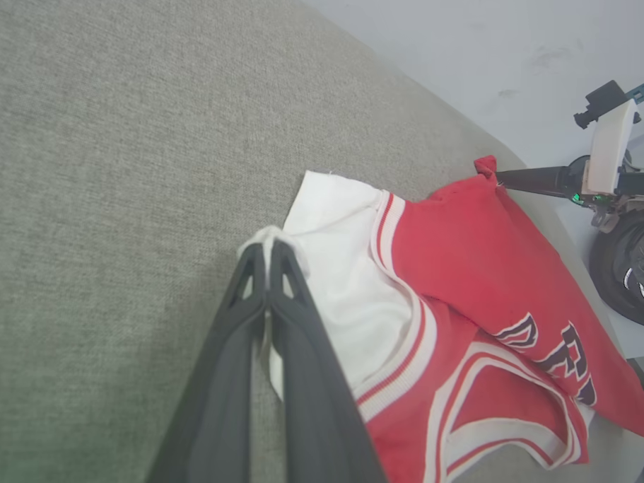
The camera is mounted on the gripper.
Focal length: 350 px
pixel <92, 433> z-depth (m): 0.091
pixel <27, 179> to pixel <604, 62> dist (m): 1.005
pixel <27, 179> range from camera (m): 0.100
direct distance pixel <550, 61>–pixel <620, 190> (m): 0.533
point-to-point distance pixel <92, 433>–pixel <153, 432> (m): 0.017
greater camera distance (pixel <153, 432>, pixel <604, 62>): pixel <604, 62>
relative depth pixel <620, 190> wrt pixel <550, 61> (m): -0.386
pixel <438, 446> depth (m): 0.173
